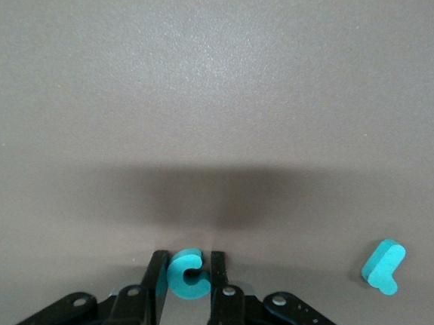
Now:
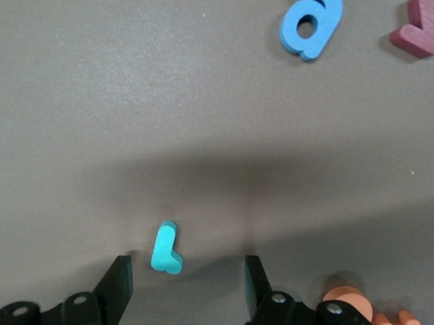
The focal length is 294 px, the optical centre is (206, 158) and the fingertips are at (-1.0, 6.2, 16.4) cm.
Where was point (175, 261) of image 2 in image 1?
[393, 282]
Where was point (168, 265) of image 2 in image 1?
[385, 283]
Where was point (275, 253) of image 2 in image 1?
out of view
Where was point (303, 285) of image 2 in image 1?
out of view
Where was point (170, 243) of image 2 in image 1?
[396, 263]
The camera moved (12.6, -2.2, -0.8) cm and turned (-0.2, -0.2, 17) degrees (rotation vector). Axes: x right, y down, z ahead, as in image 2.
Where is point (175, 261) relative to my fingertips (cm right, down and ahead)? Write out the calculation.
In image 1: (393, 282)
Lens distortion: small
With the camera's turn undone = (393, 282) rotated by (0.2, 0.2, -17) degrees = (422, 221)
Disparity in x = 422 - 175 = 247 px
Pixels from centre = 422 - 206 = 216 px
Depth = (focal length * move right - pixels from centre * move ahead) / disparity = (294 * 12.6 - 216 * (-0.8)) / 247 = (3704.4 - (-172.8)) / 247 = 3877.2 / 247 = 15.7 cm
Right of the camera = (x - centre x) * depth / focal length = (175 - 206) * 15.7 / 294 = -1.7 cm
Down from the camera = (y - centre y) * depth / focal length = (261 - 158) * 15.7 / 294 = 5.5 cm
From the fingertips = (right, down, depth) - fingertips = (-1.7, 5.5, 15.7) - (-1.0, 6.2, 16.4) = (-0.7, -0.7, -0.7) cm
If I closed now, would that point be between the fingertips? yes
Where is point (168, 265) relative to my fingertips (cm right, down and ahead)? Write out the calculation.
In image 1: (385, 283)
Lens distortion: small
With the camera's turn undone = (385, 283) rotated by (0.2, 0.2, -17) degrees = (415, 224)
Disparity in x = 415 - 168 = 247 px
Pixels from centre = 415 - 206 = 209 px
Depth = (focal length * move right - pixels from centre * move ahead) / disparity = (294 * 12.6 - 209 * (-0.8)) / 247 = (3704.4 - (-167.2)) / 247 = 3871.6 / 247 = 15.7 cm
Right of the camera = (x - centre x) * depth / focal length = (168 - 206) * 15.7 / 294 = -2.0 cm
Down from the camera = (y - centre y) * depth / focal length = (265 - 158) * 15.7 / 294 = 5.7 cm
From the fingertips = (right, down, depth) - fingertips = (-2.0, 5.7, 15.7) - (-1.0, 6.2, 16.4) = (-1.0, -0.5, -0.7) cm
If I closed now, would that point be between the fingertips? yes
